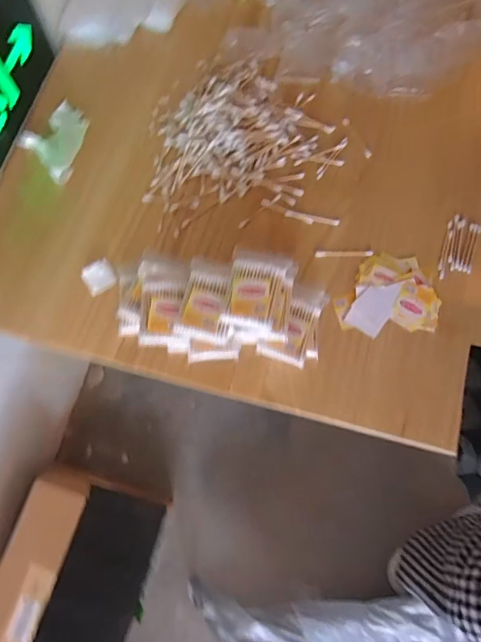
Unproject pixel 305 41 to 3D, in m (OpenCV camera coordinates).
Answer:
(0.102, -0.438, 0.698)

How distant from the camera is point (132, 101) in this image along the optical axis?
693 millimetres

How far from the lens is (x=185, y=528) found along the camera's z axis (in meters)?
0.950

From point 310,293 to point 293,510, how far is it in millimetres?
603

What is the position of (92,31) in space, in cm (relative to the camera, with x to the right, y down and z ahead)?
(-27.8, -54.3, 83.6)

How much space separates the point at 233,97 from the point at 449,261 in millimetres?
369

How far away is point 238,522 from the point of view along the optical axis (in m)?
0.964

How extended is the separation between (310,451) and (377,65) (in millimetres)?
765

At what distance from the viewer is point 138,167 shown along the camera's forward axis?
68.8cm

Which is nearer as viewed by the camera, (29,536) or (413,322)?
(413,322)

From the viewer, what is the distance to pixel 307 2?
2.414ft

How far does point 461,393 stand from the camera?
1.713 feet

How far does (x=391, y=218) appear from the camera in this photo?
63.0 cm

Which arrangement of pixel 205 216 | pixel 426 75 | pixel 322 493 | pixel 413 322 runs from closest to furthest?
1. pixel 413 322
2. pixel 205 216
3. pixel 426 75
4. pixel 322 493

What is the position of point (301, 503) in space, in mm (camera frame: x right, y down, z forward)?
(134, 399, 973)

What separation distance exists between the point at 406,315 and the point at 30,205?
532 millimetres

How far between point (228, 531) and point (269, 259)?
0.691 metres

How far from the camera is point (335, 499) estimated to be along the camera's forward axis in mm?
965

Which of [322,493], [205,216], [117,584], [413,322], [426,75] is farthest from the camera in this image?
[322,493]

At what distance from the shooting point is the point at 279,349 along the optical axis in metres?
0.497

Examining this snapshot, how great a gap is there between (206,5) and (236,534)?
100.4cm

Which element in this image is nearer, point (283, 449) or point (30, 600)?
point (30, 600)
